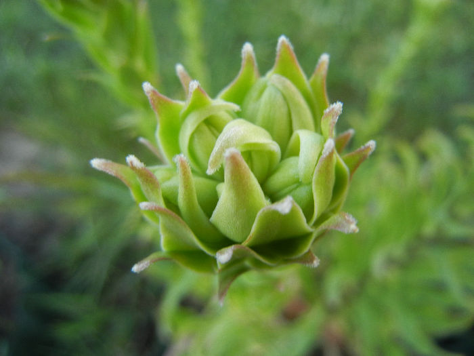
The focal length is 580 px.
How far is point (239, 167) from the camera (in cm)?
5.6
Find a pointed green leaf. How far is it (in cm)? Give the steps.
Pixel: (196, 209)
Edges: (175, 157), (214, 251)
Span in the image = sqrt((214 - 175)**2 + (251 - 157)**2) = 102 px
Physical span ~ 1.1 cm
Distance from the camera = focal length * physical span / span in the image = 580 * 1.1 / 102 = 6.3 cm
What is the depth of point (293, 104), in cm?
6.5
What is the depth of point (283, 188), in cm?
6.4
